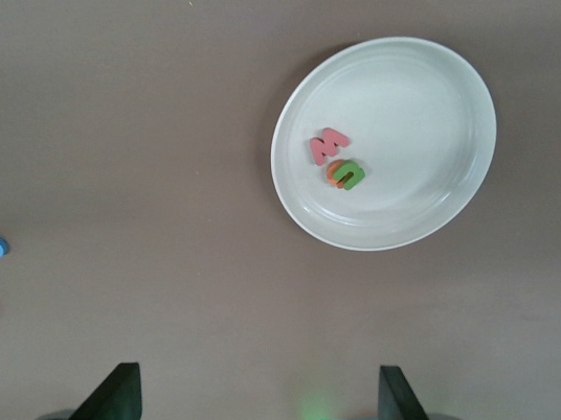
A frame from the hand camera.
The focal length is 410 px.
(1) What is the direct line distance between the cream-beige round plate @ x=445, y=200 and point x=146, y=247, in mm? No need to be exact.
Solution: 308
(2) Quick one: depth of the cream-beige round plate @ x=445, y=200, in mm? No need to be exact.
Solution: 391
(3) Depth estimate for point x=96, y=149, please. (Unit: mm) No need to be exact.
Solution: 372
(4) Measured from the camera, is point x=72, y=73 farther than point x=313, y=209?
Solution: No.
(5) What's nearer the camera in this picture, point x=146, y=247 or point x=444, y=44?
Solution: point x=444, y=44
